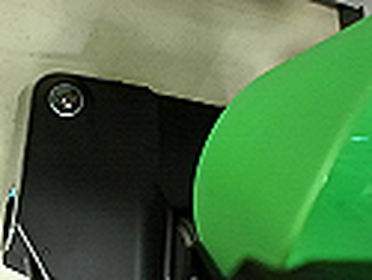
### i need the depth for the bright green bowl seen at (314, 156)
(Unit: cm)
9.0

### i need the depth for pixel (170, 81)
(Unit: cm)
89.0

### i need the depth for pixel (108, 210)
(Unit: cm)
42.9

